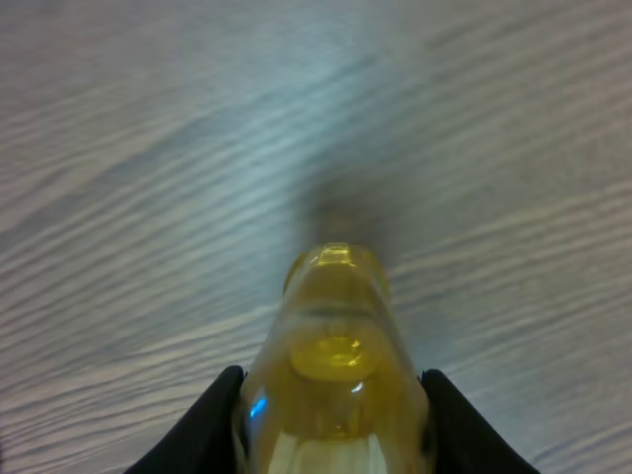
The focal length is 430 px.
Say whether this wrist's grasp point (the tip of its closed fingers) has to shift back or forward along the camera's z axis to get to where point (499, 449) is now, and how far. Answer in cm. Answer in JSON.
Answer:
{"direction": "back", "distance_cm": 3.5}

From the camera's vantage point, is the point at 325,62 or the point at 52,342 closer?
the point at 325,62

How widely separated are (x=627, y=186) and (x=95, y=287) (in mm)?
334

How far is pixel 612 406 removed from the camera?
274mm

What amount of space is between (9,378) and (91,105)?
0.18m

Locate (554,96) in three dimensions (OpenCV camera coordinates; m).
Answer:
(0.142, -0.084, 0.242)

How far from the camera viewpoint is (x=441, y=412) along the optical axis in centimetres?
7.6

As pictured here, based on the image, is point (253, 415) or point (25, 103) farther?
point (25, 103)

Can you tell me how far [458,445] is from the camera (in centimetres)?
6.6

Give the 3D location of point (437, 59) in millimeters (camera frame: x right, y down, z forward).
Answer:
(71, -103, 241)

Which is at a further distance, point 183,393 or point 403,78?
point 183,393

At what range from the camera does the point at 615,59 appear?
0.24 metres

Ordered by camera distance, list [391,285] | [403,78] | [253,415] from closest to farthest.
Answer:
[253,415] → [403,78] → [391,285]

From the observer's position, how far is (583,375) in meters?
0.27

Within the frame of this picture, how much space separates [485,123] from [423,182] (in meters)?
0.05

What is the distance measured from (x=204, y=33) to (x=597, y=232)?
26.4 centimetres

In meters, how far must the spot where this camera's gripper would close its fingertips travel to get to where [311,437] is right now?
0.01

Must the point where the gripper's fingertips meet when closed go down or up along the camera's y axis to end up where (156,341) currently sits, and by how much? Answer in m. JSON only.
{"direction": "down", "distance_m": 0.031}

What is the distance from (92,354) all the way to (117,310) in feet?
0.11

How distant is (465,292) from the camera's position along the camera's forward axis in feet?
0.86

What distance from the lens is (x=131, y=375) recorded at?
0.919 feet

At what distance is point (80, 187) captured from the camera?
26.1 centimetres

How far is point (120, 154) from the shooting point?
257 millimetres

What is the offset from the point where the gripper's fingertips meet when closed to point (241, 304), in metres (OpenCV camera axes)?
(-0.053, 0.008, 0.176)

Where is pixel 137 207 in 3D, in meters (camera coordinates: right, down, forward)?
(-0.106, -0.018, 0.262)

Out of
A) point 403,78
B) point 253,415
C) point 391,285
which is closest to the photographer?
point 253,415

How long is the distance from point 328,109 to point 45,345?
0.748 feet
